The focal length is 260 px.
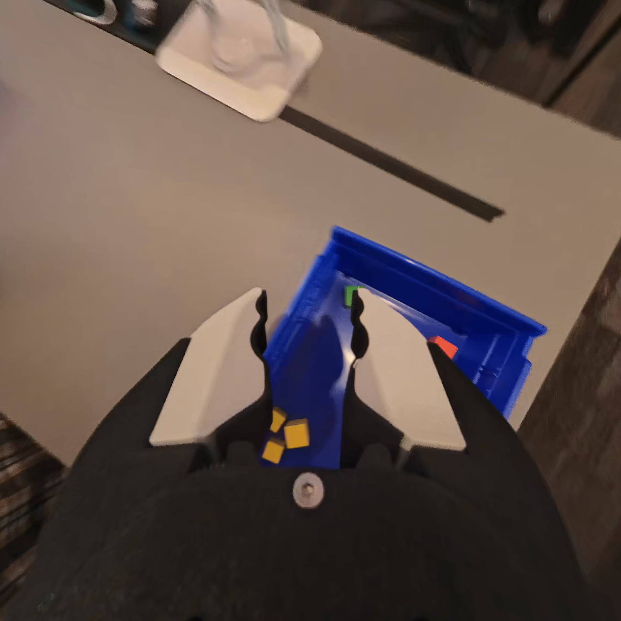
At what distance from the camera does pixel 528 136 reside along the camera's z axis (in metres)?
0.356

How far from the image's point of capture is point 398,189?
0.363m

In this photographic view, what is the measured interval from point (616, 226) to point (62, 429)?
0.781m

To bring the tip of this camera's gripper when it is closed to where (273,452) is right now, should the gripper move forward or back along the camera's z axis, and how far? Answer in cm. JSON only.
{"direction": "forward", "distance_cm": 16.9}

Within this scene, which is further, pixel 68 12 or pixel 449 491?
pixel 68 12

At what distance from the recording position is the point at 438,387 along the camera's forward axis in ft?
0.247

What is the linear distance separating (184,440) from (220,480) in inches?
0.65

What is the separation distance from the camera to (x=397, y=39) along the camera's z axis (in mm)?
1179

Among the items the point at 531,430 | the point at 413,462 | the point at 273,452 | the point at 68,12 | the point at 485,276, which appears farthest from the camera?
the point at 531,430

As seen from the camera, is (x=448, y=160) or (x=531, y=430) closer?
(x=448, y=160)

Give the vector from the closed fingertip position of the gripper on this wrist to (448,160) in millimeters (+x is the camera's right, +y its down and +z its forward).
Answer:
(192, -198, 218)

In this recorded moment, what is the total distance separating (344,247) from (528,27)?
1726 millimetres

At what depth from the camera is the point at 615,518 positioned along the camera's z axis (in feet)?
3.005

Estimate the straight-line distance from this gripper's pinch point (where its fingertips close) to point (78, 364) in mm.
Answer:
408

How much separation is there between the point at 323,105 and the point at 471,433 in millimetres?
466

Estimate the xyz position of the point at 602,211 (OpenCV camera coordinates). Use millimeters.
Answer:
(376, -127, 336)

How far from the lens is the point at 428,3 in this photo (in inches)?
33.65

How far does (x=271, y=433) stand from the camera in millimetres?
330

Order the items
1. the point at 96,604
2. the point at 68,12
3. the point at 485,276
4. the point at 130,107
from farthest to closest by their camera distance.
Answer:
the point at 68,12 > the point at 130,107 > the point at 485,276 > the point at 96,604

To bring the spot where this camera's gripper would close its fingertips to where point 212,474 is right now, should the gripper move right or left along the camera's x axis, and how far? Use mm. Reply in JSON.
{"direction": "left", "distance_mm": 19}

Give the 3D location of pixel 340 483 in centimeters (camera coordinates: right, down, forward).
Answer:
(0.6, 3.3, 5.0)

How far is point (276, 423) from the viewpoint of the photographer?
0.318 meters

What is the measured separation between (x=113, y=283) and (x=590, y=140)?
0.689 meters

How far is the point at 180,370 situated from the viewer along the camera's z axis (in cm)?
7.9

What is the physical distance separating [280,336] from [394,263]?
135 mm

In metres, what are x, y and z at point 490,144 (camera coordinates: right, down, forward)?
(0.248, -0.229, 0.359)

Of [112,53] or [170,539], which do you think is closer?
[170,539]
